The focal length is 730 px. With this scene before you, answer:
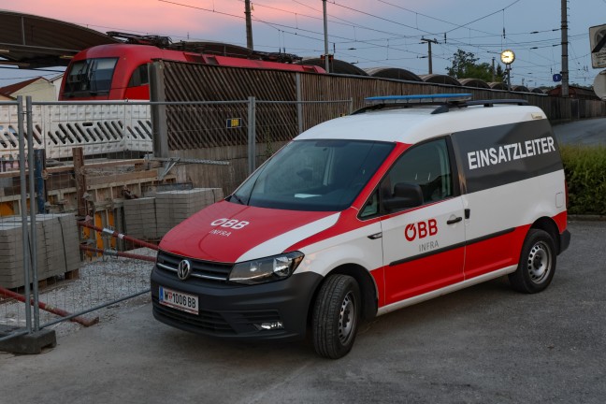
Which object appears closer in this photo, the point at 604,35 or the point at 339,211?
the point at 339,211

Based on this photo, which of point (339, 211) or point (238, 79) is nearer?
point (339, 211)

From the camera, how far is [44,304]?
650 cm

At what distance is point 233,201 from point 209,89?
7765mm

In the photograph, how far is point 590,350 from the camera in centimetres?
566

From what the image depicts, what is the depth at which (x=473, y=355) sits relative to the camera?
5.56 m

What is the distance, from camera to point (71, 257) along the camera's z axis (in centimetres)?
829

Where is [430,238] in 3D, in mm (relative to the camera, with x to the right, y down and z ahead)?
(1081, 305, 6152)

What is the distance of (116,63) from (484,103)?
13.3m

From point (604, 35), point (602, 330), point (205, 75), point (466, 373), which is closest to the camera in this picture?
point (466, 373)

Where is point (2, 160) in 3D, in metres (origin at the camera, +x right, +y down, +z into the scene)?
(-4.27, -0.59, 10.32)

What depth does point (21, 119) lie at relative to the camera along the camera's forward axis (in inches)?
227

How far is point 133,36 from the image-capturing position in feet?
63.8

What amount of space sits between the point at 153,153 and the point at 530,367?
8.67 m

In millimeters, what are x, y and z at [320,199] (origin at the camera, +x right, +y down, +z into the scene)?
(141, -19, 5922)

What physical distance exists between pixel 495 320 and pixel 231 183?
22.7ft

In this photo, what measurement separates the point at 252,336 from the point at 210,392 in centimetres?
52

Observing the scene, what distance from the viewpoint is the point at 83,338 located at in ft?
20.7

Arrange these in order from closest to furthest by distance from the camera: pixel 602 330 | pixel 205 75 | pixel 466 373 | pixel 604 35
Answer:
pixel 466 373, pixel 602 330, pixel 604 35, pixel 205 75

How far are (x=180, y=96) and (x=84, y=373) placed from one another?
830 centimetres

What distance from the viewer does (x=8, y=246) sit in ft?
25.0

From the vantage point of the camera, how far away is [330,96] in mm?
16797
